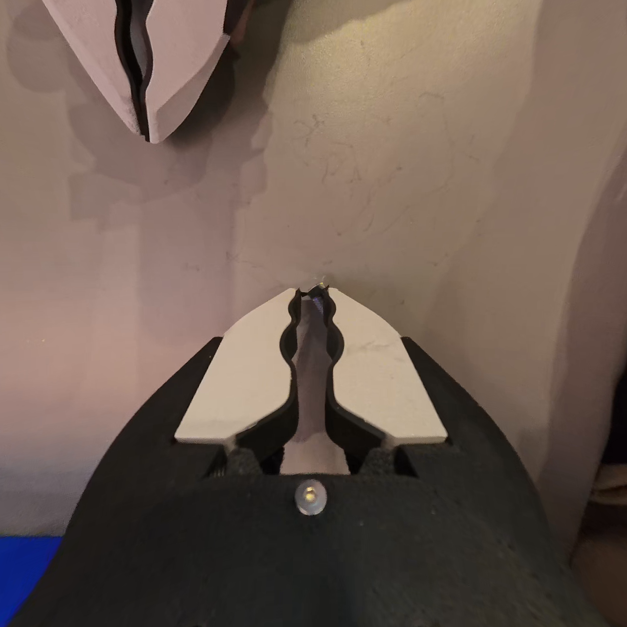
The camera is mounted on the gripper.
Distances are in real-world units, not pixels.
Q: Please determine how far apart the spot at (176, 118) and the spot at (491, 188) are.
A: About 17.4 cm
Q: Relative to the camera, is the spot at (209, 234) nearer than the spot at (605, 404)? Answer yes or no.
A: Yes
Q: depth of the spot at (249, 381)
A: About 7.7 cm
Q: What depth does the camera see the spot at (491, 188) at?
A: About 16.0 cm
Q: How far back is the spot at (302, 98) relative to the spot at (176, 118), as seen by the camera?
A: About 2.3 cm
